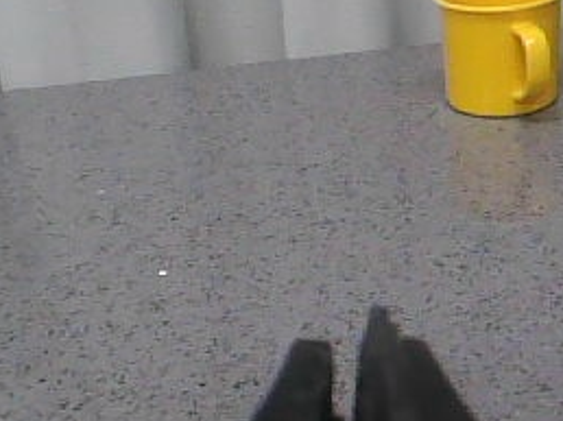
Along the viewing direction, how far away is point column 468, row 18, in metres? 0.584 metres
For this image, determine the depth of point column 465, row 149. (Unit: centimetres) 57.3 centimetres
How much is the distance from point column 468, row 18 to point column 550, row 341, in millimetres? 239 millimetres
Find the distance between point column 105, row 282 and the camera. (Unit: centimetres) 48.9 centimetres
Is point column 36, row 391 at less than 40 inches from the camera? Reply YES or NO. YES
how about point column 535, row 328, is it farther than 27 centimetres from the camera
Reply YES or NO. YES
